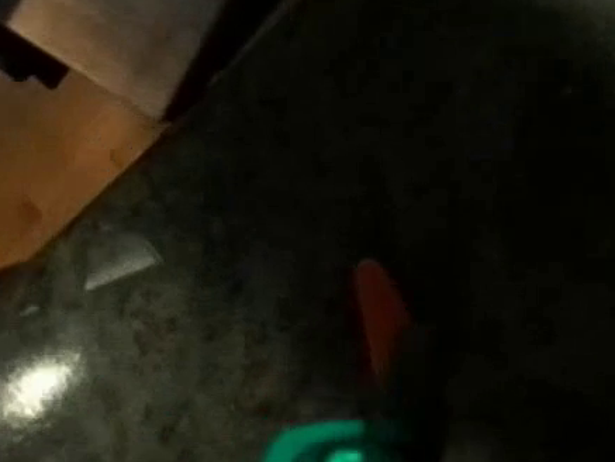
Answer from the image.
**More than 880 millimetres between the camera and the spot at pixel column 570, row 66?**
No

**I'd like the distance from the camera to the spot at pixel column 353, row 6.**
The spot at pixel column 353, row 6 sits about 38.7 centimetres away.

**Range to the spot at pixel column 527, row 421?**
Around 39.2 centimetres.

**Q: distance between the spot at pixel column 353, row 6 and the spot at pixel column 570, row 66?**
Just about 8.3 centimetres.

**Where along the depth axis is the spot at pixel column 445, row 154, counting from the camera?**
38.5 centimetres or so.

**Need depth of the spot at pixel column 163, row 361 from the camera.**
Around 43.0 centimetres.

